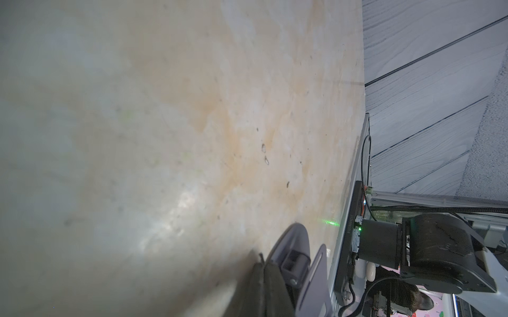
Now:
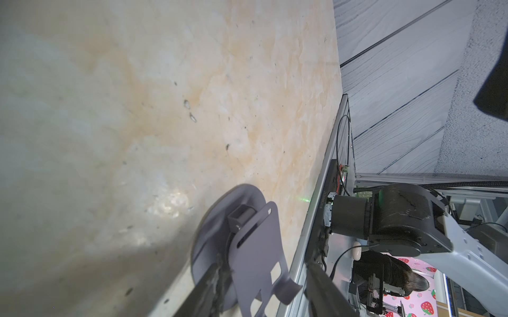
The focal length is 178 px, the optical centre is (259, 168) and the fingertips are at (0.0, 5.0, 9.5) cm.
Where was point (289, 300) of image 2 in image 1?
out of view
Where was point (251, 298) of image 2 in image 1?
out of view
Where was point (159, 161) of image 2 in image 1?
[241, 210]
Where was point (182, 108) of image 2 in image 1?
[260, 153]
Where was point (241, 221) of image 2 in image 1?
[297, 274]
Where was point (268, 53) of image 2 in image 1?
[319, 85]
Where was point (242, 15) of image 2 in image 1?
[304, 52]
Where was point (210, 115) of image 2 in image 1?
[278, 155]
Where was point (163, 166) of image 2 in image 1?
[244, 215]
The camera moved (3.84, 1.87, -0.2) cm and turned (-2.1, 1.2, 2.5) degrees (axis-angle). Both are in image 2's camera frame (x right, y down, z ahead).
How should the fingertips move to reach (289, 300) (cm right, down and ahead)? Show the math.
Match in image 1: out of view, so can't triangulate
Estimated depth: about 14.8 cm
Right of the camera: about 2.4 cm
Down from the camera: about 10.3 cm
Offset = (right, down, depth) - fingertips = (2.4, 10.3, 14.8) - (0.0, 5.0, 9.5) = (2.4, 5.3, 5.3) cm
Between the fingers? no
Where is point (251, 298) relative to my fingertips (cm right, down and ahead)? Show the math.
Match in image 1: out of view, so can't triangulate
Estimated depth: about 12.3 cm
Right of the camera: about -0.6 cm
Down from the camera: about 8.4 cm
Offset = (right, down, depth) - fingertips = (-0.6, 8.4, 12.3) - (0.0, 5.0, 9.5) = (-0.6, 3.4, 2.8) cm
Between the fingers? no
